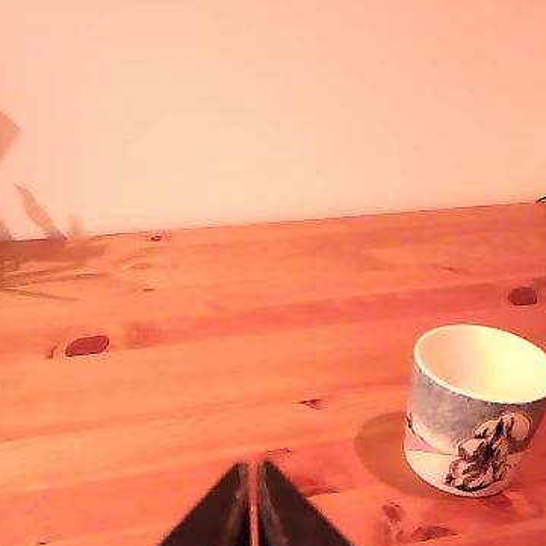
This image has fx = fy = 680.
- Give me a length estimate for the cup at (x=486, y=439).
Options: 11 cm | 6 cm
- 11 cm
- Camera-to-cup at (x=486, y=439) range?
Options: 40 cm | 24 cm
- 40 cm
